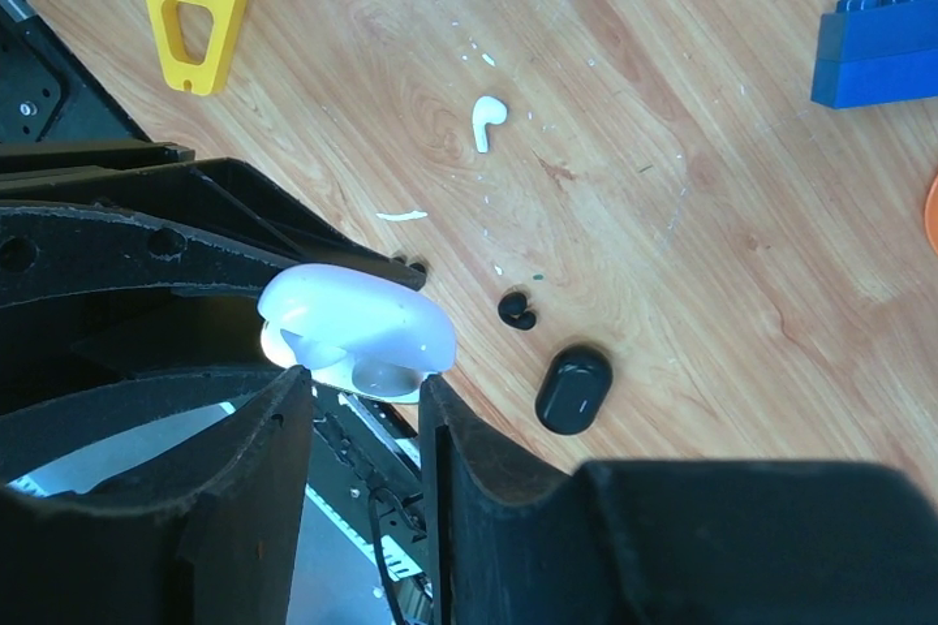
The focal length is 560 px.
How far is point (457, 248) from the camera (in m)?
0.363
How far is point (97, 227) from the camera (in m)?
0.123
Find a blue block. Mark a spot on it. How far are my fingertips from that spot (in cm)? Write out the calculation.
Where the fingertips would meet: pixel (364, 377), depth: about 14.9 cm
Blue block: pixel (904, 77), depth: about 23.2 cm
Forward = object depth - fingertip depth = 23.2 - 14.9 = 8.3 cm
Right of the fingertips: about 22.3 cm
Down from the fingertips: about -11.5 cm
Straight-line distance = sqrt(forward^2 + right^2 + down^2) = sqrt(8.3^2 + 22.3^2 + (-11.5)^2) = 26.4 cm
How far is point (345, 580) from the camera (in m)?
0.555
